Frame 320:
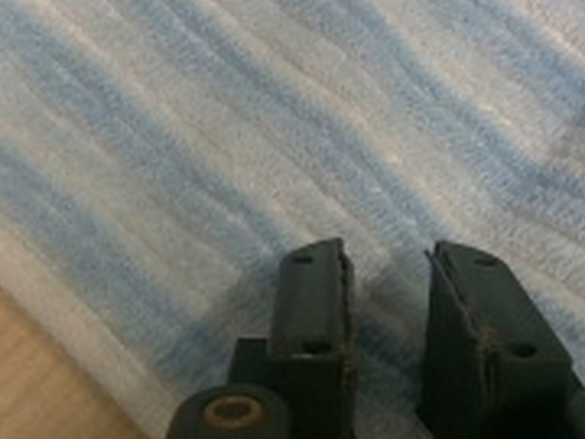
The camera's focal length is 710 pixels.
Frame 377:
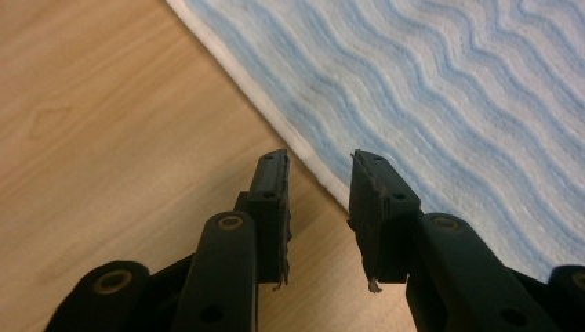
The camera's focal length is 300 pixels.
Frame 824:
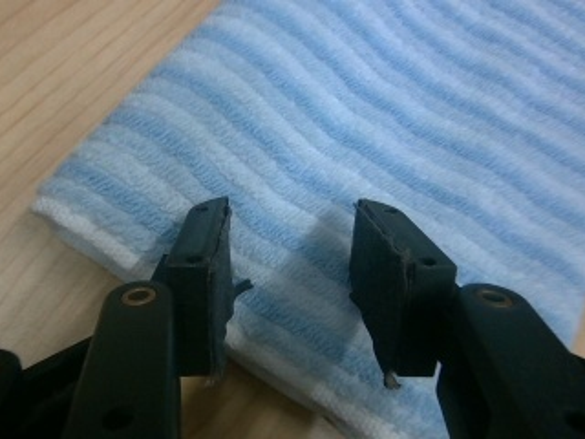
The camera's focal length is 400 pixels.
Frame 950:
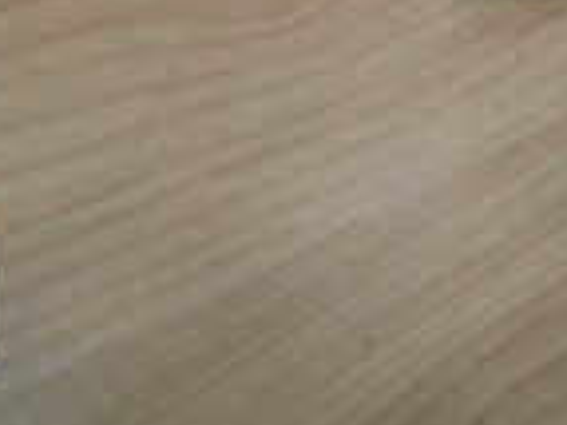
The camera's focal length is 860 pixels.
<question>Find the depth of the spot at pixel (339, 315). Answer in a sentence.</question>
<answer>The camera is 13.2 centimetres from the spot at pixel (339, 315).</answer>
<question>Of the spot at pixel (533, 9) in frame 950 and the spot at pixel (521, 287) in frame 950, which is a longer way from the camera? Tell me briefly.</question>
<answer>Probably the spot at pixel (533, 9) in frame 950.</answer>
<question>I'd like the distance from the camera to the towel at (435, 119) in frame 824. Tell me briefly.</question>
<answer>Somewhere near 15.4 centimetres.</answer>
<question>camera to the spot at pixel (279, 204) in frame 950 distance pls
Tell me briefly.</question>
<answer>14.1 centimetres.</answer>
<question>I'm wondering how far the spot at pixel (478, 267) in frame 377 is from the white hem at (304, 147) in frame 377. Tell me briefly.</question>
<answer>Just about 9.4 centimetres.</answer>
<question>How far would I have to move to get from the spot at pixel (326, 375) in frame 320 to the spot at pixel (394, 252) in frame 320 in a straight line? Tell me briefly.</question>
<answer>approx 3.5 centimetres</answer>
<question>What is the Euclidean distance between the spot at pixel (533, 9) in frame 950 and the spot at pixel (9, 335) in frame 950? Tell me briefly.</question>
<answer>Somewhere around 12.0 centimetres.</answer>
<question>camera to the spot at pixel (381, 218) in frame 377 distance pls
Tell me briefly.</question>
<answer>About 7.6 centimetres from the camera.</answer>
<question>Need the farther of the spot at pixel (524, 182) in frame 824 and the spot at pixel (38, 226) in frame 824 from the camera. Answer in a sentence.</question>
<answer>The farther one is the spot at pixel (524, 182) in frame 824.</answer>
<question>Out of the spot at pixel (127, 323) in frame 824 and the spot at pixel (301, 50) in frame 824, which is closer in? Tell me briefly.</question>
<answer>the spot at pixel (127, 323) in frame 824</answer>
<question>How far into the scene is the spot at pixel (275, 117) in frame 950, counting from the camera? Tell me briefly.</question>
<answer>15.1 centimetres or so.</answer>
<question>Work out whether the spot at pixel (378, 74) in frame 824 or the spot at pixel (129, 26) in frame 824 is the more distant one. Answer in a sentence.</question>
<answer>The farther one is the spot at pixel (378, 74) in frame 824.</answer>
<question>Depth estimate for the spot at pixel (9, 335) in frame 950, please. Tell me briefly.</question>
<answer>12.4 centimetres from the camera.</answer>
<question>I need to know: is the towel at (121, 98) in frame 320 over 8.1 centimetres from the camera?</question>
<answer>Yep.</answer>
